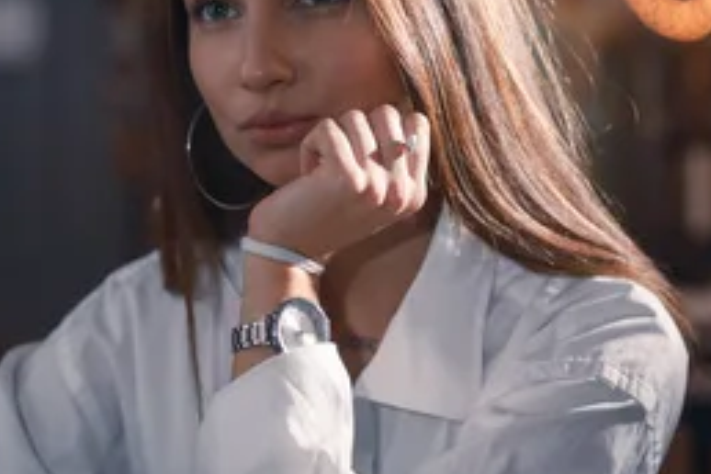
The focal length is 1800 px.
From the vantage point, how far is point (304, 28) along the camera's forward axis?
1374mm

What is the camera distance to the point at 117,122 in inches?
171

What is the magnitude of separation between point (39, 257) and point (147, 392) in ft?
9.70

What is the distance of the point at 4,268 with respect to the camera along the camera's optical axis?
4481 mm

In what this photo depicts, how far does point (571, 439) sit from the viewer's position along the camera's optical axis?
1.27 meters

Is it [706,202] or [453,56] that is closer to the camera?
[453,56]

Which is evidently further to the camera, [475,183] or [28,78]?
[28,78]

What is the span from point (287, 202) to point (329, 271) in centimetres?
27

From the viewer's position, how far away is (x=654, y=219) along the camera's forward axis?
4.22 metres

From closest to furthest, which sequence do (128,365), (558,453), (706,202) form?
(558,453), (128,365), (706,202)

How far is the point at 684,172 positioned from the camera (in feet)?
13.8

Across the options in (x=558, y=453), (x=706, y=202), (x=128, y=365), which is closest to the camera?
(x=558, y=453)

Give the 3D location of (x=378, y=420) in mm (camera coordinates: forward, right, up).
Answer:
(1452, 19, -147)

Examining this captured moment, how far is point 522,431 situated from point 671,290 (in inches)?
11.1

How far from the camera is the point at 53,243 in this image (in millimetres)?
4429

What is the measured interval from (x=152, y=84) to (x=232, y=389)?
0.47 m

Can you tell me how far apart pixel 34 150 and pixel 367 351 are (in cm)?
307

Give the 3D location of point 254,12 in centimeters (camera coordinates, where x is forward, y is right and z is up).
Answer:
(138, -8, 17)

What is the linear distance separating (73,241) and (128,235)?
0.51 feet

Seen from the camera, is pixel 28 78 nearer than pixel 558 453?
No

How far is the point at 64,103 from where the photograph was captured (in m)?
4.42

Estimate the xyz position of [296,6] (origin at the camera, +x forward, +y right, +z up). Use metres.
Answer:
(1.38, -0.05, 0.18)

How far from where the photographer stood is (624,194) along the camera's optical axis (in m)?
4.20
